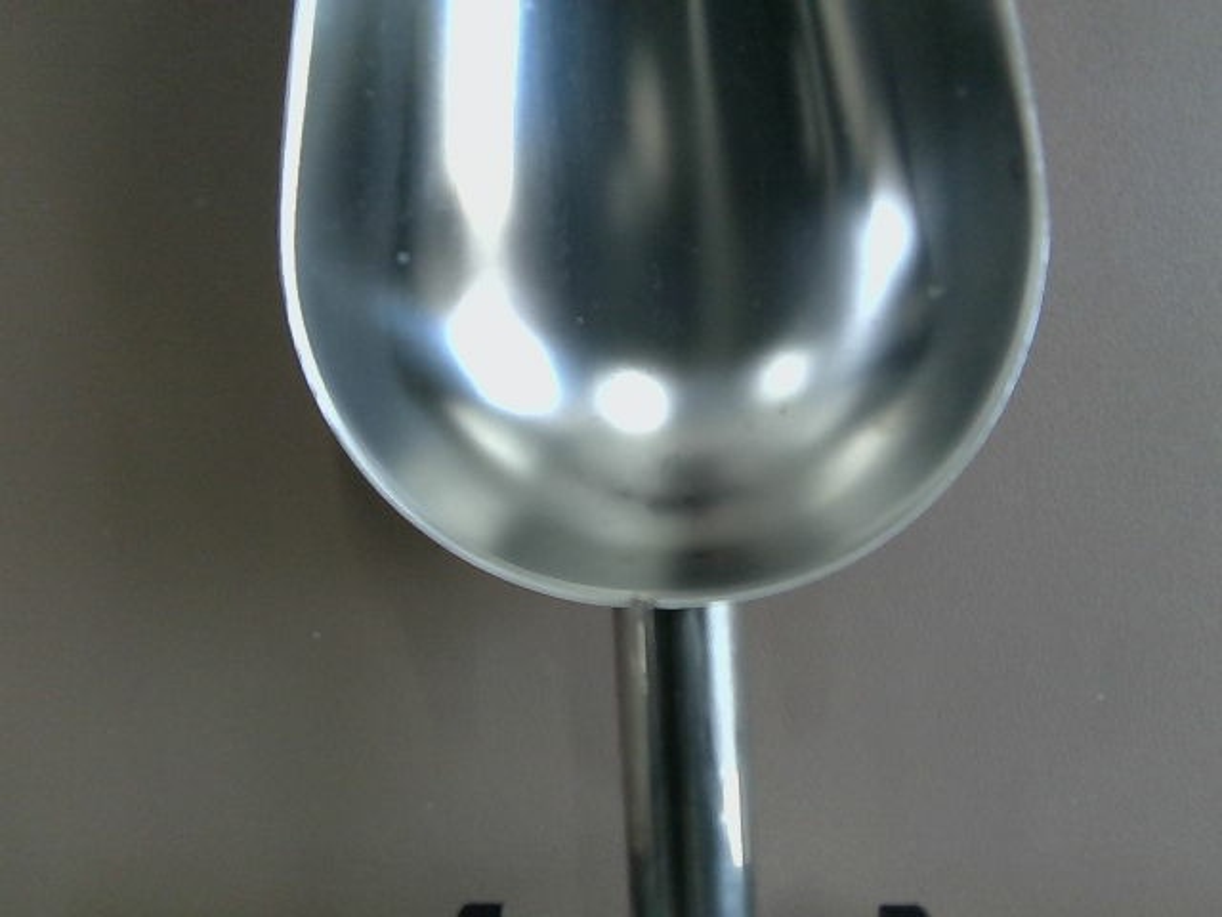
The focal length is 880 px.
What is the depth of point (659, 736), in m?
0.125
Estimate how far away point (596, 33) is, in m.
0.134
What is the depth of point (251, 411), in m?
0.161
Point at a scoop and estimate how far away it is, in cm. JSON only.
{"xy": [663, 287], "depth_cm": 14.0}
